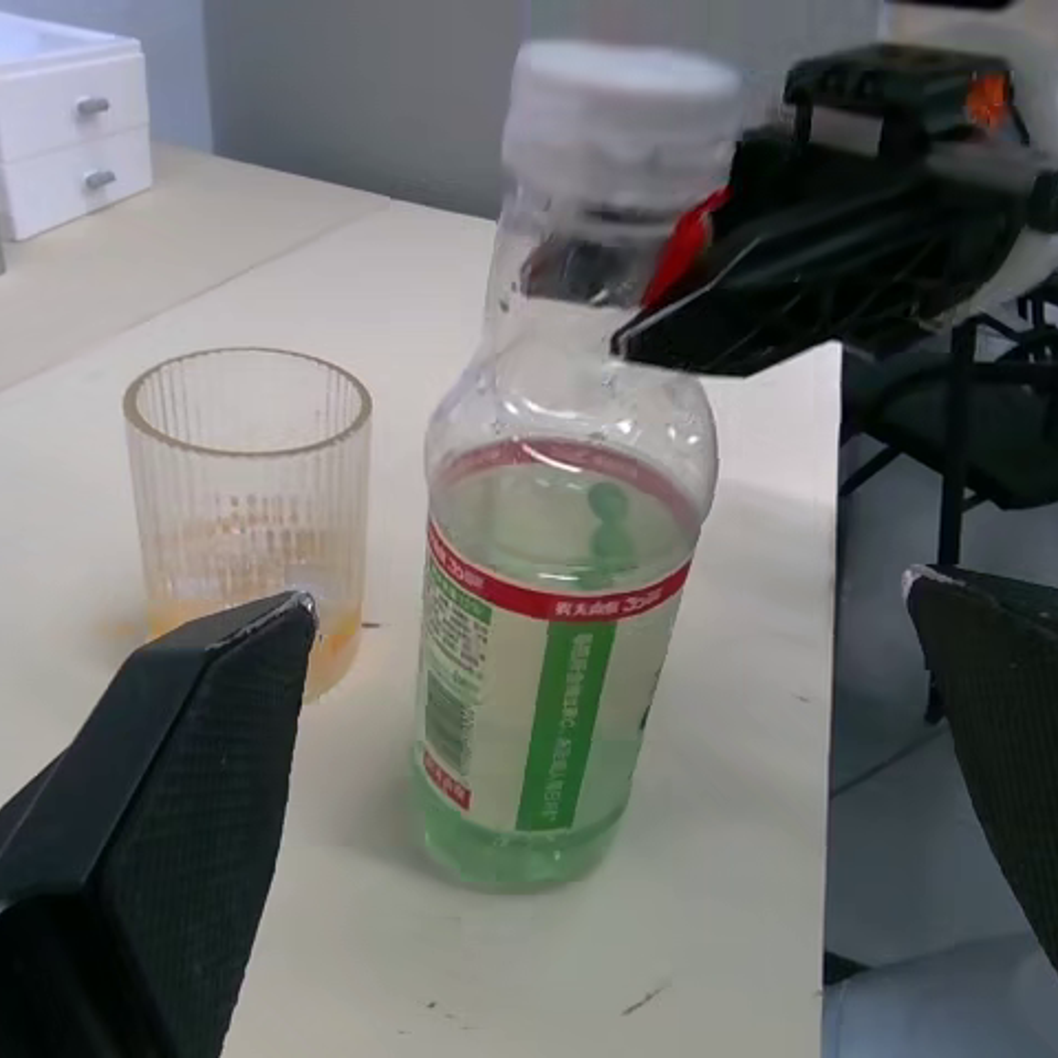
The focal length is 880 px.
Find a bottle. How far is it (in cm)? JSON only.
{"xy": [571, 457], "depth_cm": 17.5}
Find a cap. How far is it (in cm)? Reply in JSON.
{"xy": [611, 122], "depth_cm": 13.7}
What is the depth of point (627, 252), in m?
0.151
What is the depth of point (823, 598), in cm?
36.2
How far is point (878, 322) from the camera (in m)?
0.177
